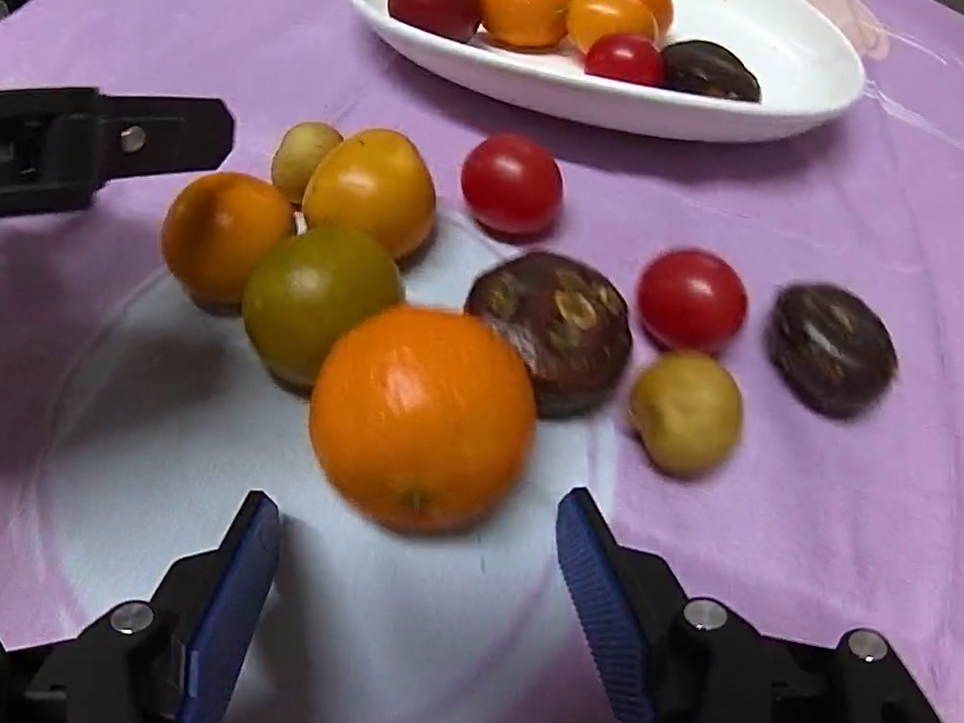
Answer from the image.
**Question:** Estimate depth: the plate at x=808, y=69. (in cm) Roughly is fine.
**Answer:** 22 centimeters

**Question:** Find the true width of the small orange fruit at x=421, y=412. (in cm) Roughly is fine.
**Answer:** 4 centimeters

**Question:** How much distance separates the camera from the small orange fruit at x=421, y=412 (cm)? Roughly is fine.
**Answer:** 10 centimeters

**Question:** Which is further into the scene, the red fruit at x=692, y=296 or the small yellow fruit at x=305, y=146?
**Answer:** the small yellow fruit

